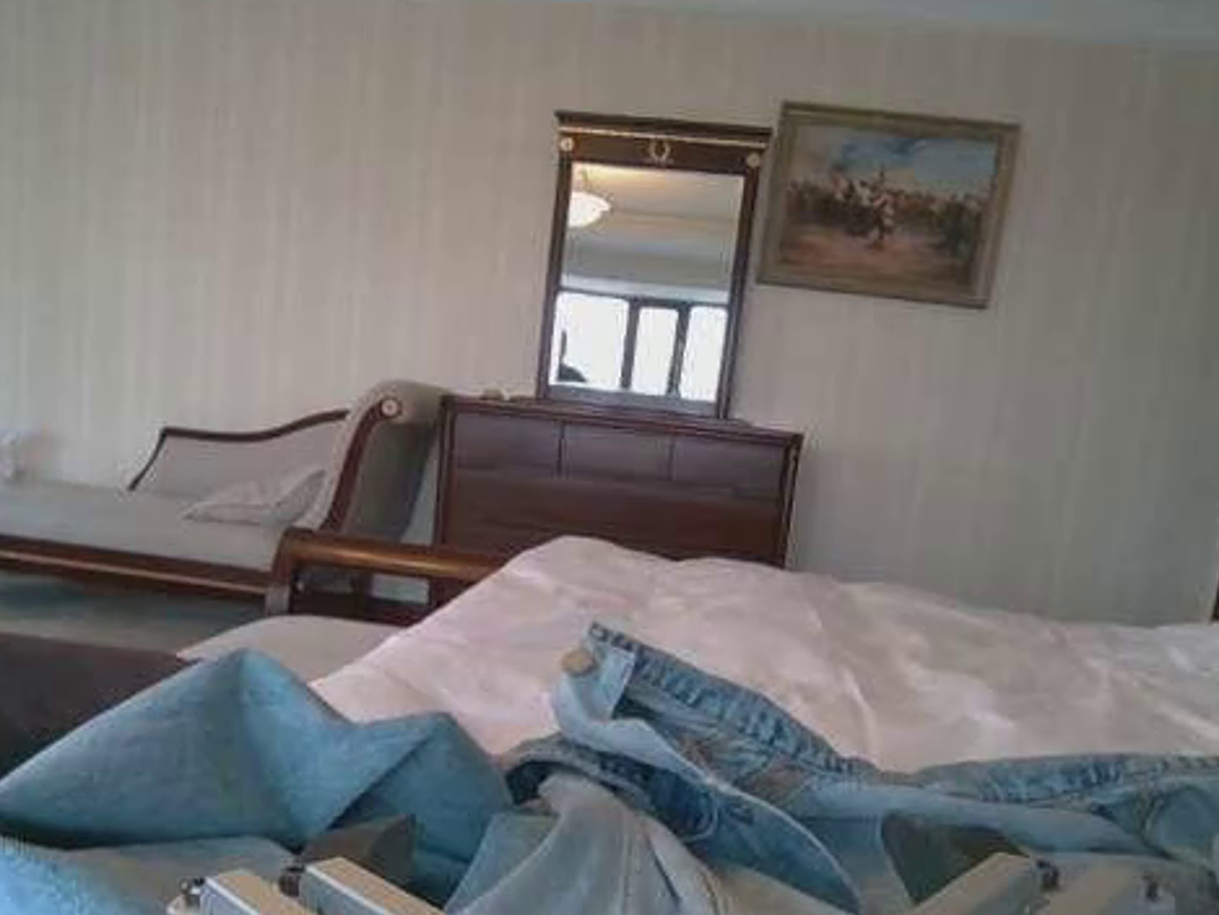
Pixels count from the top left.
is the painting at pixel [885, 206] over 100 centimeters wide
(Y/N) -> N
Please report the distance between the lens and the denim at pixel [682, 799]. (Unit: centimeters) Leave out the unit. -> 54.9
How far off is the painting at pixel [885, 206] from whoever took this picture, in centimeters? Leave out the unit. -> 351.6
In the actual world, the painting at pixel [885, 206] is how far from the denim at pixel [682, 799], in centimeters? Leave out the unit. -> 343.8
